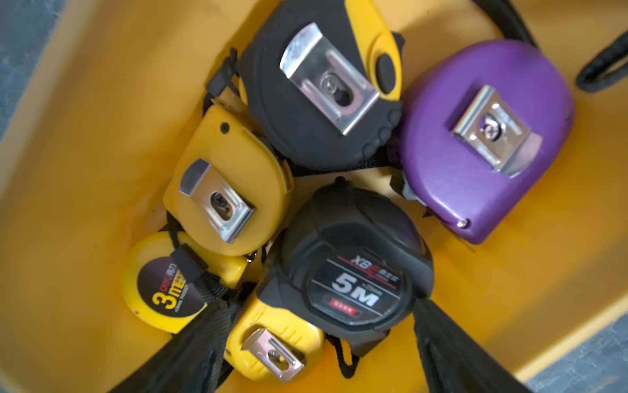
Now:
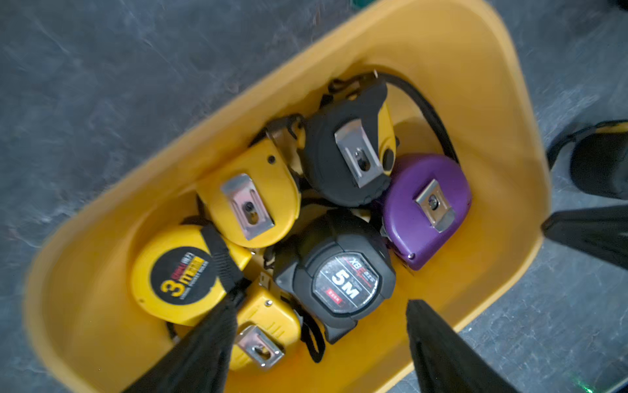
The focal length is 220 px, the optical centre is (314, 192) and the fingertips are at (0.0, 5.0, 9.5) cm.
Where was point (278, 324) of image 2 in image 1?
[293, 328]
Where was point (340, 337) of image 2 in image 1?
[370, 349]
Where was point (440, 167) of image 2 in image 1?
[495, 61]
